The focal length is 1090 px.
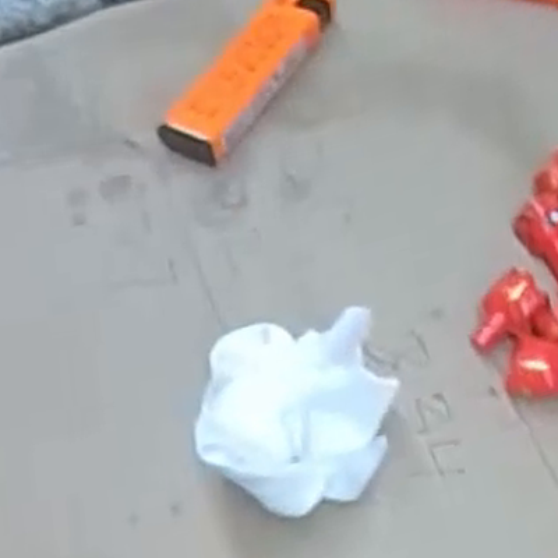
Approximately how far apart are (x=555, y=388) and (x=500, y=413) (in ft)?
0.057

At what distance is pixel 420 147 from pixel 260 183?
0.057 m

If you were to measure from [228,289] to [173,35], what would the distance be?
0.107m

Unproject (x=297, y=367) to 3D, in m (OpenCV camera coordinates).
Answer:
(0.005, 0.024, 0.292)

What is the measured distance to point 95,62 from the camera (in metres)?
0.388

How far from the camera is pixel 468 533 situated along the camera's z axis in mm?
297

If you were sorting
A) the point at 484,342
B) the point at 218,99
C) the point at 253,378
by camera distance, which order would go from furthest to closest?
1. the point at 218,99
2. the point at 484,342
3. the point at 253,378

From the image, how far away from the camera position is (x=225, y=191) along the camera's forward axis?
14.10 inches

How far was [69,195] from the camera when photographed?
0.360 metres

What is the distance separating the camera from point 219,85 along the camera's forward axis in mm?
367

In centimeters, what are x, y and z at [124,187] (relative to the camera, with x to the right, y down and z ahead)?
(-5.1, -3.0, 36.3)

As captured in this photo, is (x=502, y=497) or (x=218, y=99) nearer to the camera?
(x=502, y=497)

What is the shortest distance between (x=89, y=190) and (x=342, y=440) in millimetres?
126

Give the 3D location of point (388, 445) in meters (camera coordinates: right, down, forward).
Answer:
(0.031, 0.047, 0.310)

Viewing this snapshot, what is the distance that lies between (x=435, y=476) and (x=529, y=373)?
39 mm

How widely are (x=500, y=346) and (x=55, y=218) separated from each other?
0.483ft

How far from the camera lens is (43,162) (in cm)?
36.6

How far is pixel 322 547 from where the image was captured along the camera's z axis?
298 millimetres

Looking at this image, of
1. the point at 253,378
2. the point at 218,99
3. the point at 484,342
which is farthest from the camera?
the point at 218,99

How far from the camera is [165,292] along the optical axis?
1.122 ft

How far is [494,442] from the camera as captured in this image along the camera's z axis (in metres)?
0.312

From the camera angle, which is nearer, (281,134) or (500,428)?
(500,428)
